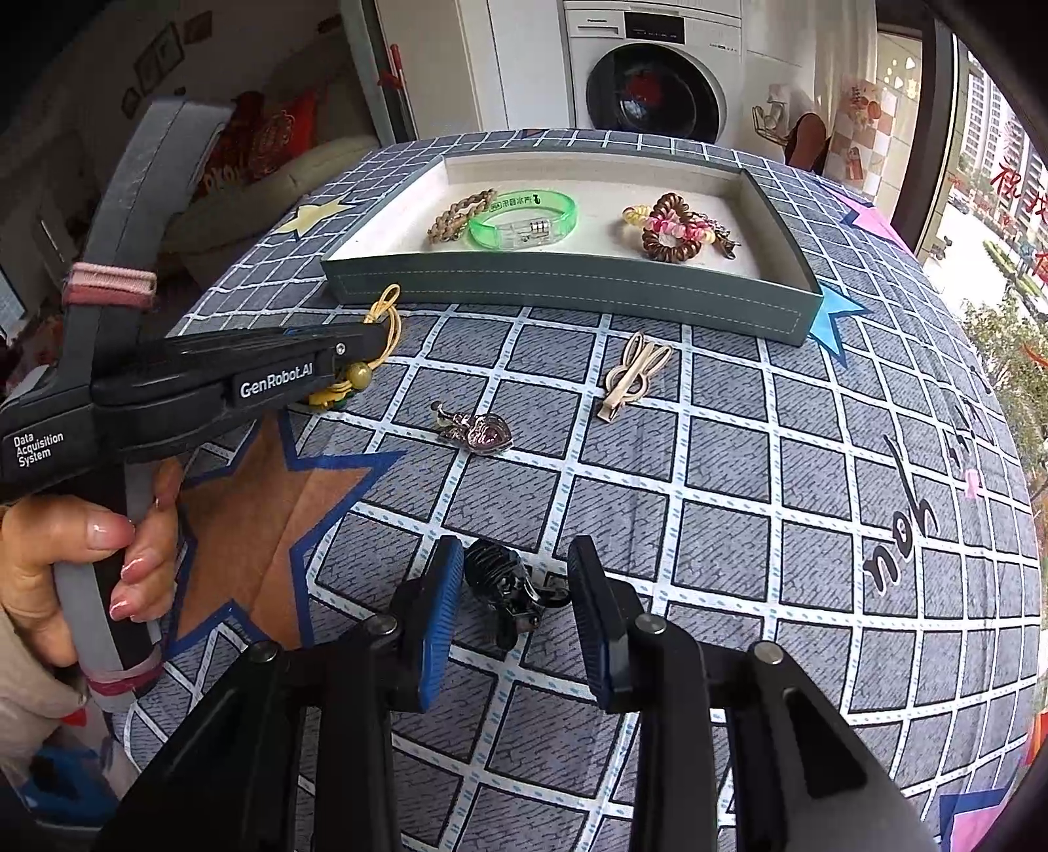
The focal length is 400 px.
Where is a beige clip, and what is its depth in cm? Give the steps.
Pixel: (642, 359)
Endpoints: (612, 369), (647, 391)
Apparent size = √((647 - 612)² + (391 - 369)²) = 41 px
True size ≈ 1.9 cm
Distance = focal length · true size / apparent size = 400 · 1.9 / 41 = 18.5 cm
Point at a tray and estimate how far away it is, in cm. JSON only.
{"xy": [766, 294], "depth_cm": 15.8}
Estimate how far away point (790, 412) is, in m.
0.155
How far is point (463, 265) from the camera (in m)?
0.195
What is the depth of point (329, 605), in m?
0.135
